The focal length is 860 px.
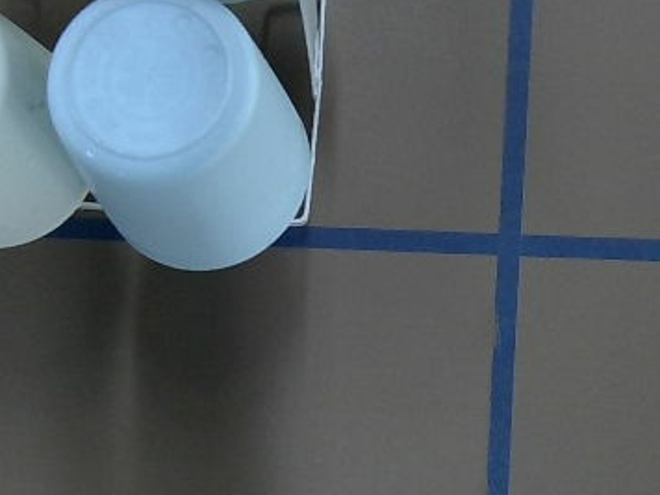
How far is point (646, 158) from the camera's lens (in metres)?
0.384

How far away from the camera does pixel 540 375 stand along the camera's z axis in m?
0.379

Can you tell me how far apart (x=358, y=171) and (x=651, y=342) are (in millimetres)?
150

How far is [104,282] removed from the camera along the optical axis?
0.382 metres

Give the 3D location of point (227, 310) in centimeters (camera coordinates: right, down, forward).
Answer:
(-4.6, 2.8, 38.1)

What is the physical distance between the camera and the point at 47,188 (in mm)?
273

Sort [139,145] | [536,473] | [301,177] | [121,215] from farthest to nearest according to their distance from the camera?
1. [536,473]
2. [301,177]
3. [121,215]
4. [139,145]

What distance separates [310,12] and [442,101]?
0.110 meters

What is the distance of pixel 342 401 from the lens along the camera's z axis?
379 mm

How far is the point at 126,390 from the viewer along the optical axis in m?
0.379

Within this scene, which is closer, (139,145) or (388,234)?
(139,145)

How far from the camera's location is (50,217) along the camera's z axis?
11.38 inches

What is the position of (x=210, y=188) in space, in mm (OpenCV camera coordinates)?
(-33, -16, 237)

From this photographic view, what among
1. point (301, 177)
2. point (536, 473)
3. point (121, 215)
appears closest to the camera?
point (121, 215)

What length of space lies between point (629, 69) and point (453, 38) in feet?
0.258

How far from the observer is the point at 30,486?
0.377 metres

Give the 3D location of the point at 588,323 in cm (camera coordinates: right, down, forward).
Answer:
(11.4, 3.4, 38.0)

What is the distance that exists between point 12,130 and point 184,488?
0.197 metres

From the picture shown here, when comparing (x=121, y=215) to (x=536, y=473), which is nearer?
(x=121, y=215)

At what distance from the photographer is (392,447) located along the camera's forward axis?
0.378 m

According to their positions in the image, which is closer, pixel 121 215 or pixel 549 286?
pixel 121 215

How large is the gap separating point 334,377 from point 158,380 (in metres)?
0.079

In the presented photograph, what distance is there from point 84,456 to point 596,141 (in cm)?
26.7
